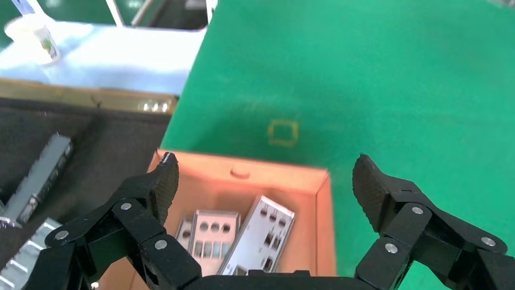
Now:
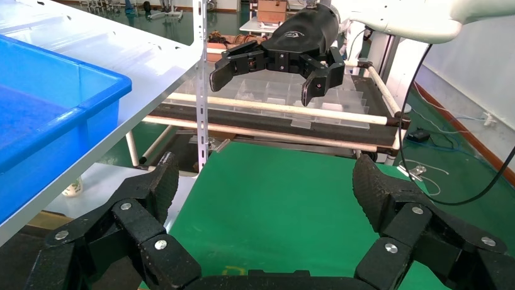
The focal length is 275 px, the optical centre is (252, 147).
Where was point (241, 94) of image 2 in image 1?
out of view
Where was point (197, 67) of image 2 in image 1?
out of view
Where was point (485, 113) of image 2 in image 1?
out of view
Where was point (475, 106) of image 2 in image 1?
out of view
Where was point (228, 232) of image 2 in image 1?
[266, 81]
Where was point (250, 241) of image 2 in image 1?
[298, 89]
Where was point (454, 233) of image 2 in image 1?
on the gripper
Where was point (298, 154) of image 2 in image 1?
out of view
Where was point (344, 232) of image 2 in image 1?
[422, 73]
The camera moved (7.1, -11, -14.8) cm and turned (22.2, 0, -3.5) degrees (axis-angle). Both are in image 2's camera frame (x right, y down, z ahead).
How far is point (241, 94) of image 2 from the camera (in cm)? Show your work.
Same point in image 1: out of view, so can't triangulate
Estimated depth ~ 112.2 cm
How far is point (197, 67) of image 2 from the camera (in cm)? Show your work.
Same point in image 1: out of view, so can't triangulate
Estimated depth ~ 68.0 cm
